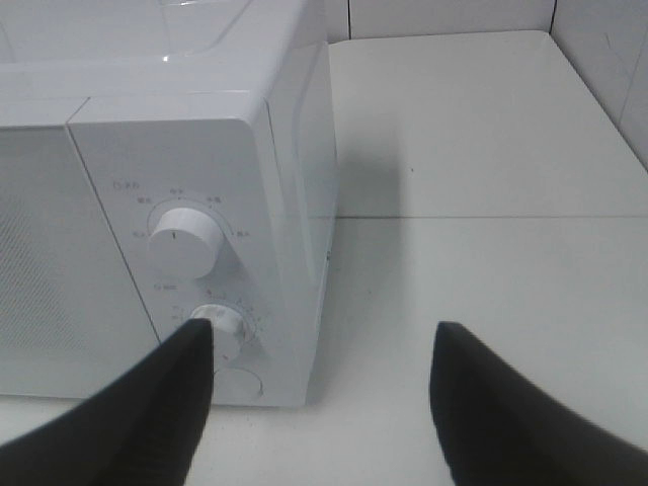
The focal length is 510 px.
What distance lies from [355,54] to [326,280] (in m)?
0.59

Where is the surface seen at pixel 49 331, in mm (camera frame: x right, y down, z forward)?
(-182, 70, 339)

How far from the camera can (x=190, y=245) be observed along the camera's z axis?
0.858 feet

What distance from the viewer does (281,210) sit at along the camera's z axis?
0.956 ft

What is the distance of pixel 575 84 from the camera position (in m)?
0.75

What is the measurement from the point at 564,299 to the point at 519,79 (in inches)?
17.71

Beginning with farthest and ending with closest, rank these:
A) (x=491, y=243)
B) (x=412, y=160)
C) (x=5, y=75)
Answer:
(x=412, y=160), (x=491, y=243), (x=5, y=75)

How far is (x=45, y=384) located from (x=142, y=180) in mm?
220

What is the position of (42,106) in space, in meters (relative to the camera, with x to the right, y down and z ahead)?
(-0.141, -0.059, 0.256)

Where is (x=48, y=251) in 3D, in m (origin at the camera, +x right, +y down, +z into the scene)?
(-0.157, 0.015, 0.291)

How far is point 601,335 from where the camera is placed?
1.354ft

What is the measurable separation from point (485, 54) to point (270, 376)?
2.360 feet

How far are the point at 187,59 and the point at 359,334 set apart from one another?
263mm

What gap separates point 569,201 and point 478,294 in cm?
17.3

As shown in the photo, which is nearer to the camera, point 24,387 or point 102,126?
point 102,126

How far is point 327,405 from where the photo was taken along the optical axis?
1.280 ft

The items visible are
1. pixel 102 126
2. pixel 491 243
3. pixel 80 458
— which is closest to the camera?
pixel 80 458

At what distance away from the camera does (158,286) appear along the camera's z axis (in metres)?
0.30

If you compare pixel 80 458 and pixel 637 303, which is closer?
pixel 80 458

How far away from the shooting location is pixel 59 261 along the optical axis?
0.971 ft

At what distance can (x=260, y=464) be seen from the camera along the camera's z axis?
1.177 feet

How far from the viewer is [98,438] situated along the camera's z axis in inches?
2.92

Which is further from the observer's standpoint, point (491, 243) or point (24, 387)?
point (491, 243)
